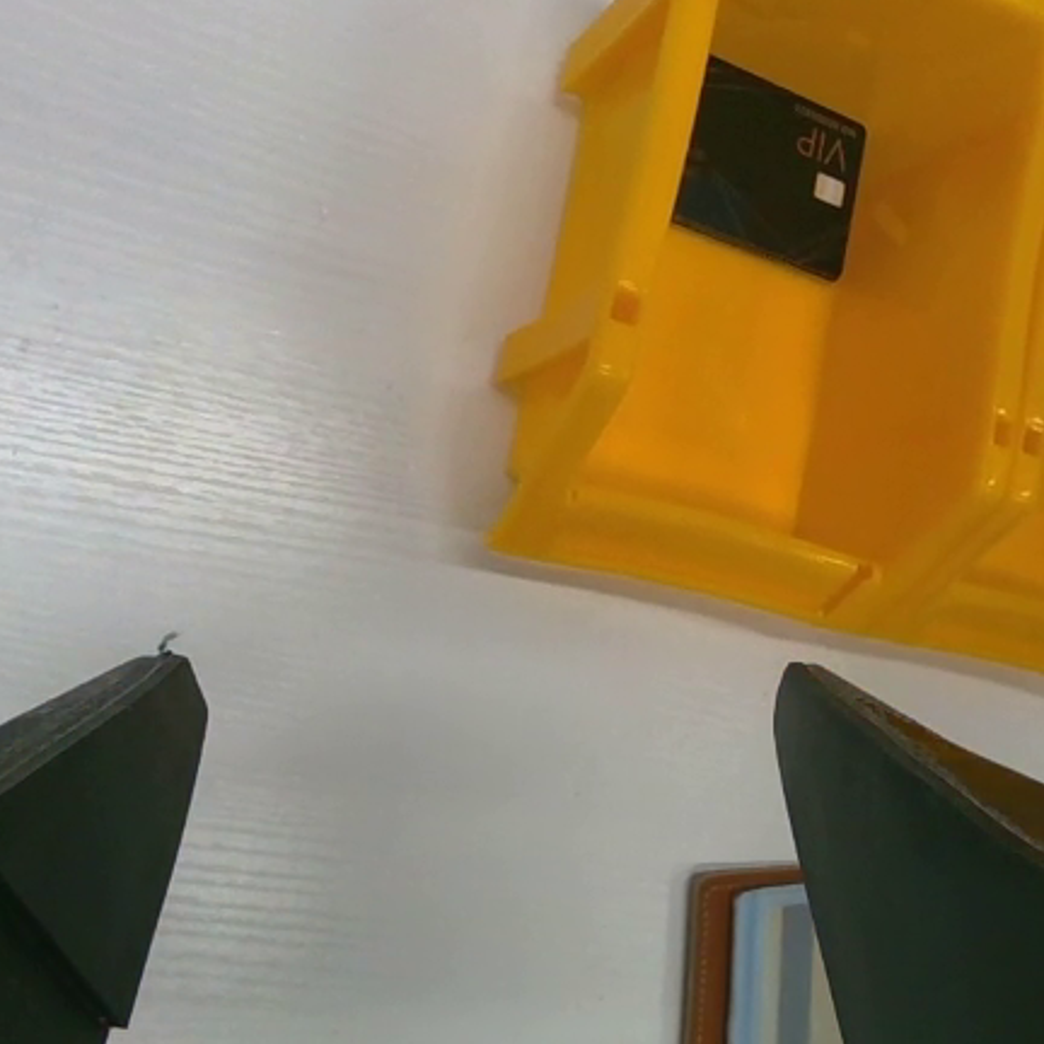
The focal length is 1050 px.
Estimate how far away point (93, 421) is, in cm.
26.3
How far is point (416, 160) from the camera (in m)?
0.29
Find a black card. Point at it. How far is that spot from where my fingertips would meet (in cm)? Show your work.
Where the fingertips would meet: at (483, 680), depth ≈ 14.9 cm
Black card: at (772, 170), depth ≈ 32.7 cm
Forward = object depth - fingertip depth = 32.7 - 14.9 = 17.8 cm
Right of the fingertips ≈ 8.5 cm
Down from the fingertips ≈ -14.0 cm
Straight-line distance = √(forward² + right² + down²) = √(17.8² + 8.5² + (-14.0)²) = 24.2 cm
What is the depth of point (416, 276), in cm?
29.4
